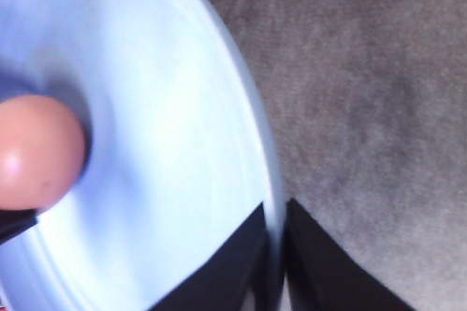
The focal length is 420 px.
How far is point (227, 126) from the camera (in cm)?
13.8
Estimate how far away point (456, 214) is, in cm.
17.7
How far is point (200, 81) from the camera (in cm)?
14.3
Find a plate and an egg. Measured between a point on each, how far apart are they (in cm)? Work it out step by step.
Plate: pixel (89, 20), depth ≈ 16.9 cm
Egg: pixel (27, 140), depth ≈ 16.6 cm
Gap across the image ≈ 5.2 cm
Depth gap = 16.9 − 16.6 = 0.3 cm
Straight-line distance = √(gap across the image² + depth gap²) = √(5.2² + 0.3²) = 5.2 cm
